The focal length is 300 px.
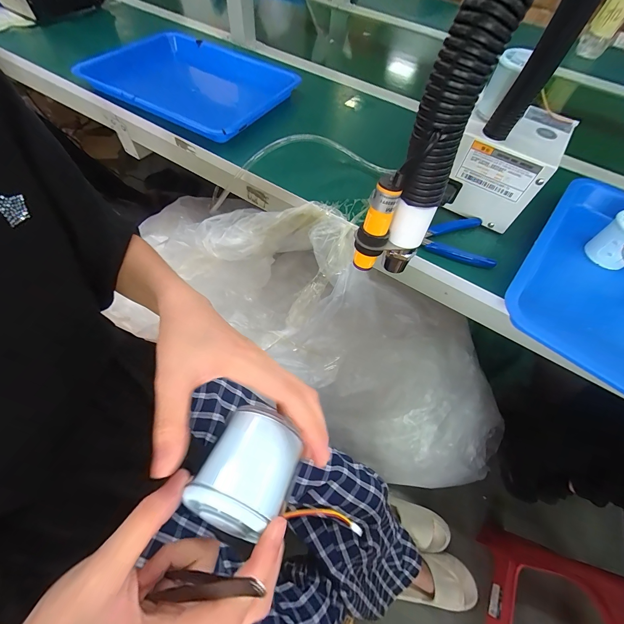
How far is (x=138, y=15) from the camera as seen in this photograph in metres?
0.757

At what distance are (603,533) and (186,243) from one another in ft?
4.013

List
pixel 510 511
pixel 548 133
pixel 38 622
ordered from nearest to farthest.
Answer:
pixel 38 622 → pixel 548 133 → pixel 510 511

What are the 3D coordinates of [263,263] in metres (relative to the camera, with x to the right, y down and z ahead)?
(-0.097, -0.098, 0.600)

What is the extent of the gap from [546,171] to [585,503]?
3.146 feet

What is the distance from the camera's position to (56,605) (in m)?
0.148

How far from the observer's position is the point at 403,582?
70.1cm

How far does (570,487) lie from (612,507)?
0.284 ft

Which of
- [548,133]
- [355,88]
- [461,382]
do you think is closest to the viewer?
[548,133]

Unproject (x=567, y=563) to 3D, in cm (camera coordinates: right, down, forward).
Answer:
(50.7, 49.8, 59.3)

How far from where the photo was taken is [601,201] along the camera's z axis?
451 mm

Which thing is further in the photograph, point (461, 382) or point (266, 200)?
point (461, 382)

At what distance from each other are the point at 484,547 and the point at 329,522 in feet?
1.899

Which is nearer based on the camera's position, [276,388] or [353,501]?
[276,388]

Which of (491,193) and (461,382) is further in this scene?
(461,382)

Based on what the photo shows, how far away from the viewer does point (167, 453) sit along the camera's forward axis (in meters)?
0.166

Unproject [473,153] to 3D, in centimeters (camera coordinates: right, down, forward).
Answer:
(19.8, -19.4, 36.8)

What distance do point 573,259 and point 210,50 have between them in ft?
2.486

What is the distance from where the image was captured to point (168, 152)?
0.529 metres

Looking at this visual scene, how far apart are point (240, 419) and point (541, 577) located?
1132mm

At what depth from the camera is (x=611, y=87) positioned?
70.7 cm

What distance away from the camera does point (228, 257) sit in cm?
48.0

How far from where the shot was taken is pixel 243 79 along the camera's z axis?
0.595m
